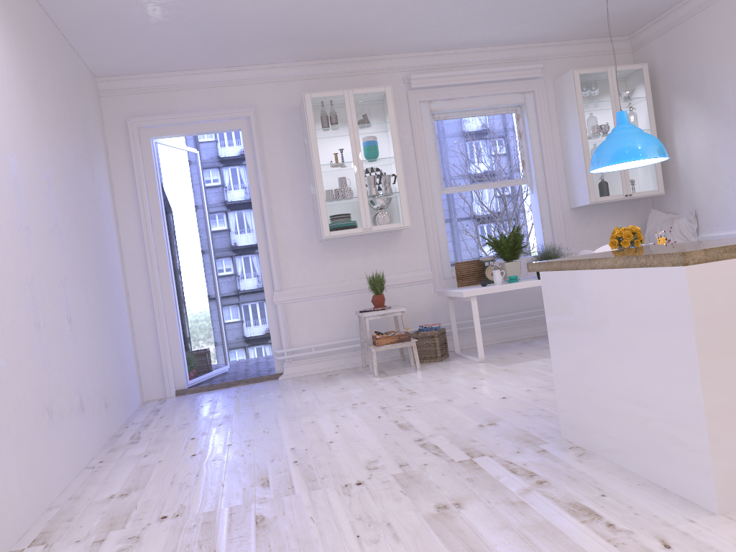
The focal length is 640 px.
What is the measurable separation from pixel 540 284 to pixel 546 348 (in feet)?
1.98

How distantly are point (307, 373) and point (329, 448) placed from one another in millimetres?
2600

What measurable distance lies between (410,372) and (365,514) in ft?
9.68

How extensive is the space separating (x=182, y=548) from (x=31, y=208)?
2084 mm

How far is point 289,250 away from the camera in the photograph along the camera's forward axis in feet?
19.8

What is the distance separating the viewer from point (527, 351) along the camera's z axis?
5582 mm

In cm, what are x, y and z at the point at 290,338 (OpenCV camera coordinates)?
(-73, 59, 603)

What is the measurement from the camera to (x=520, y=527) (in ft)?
6.98

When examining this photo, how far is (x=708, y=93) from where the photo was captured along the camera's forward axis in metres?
5.74

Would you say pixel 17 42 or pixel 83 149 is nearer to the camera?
pixel 17 42

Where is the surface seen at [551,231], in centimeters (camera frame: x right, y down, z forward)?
(189, -46, 656)

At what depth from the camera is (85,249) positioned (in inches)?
175

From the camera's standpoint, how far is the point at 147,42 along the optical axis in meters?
5.04

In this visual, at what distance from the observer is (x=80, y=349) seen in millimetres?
3973

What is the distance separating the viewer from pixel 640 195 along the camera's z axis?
6266mm

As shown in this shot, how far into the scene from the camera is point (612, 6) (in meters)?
5.70

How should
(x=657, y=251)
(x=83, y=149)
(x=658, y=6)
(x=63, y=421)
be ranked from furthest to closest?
(x=658, y=6), (x=83, y=149), (x=63, y=421), (x=657, y=251)

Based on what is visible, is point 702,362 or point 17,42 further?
point 17,42

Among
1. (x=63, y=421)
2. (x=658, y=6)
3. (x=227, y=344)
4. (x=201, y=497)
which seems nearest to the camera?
(x=201, y=497)

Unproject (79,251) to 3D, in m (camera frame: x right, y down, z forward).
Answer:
(-1.94, -0.16, 4.29)

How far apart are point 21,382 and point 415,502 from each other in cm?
188

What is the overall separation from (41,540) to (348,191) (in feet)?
12.5
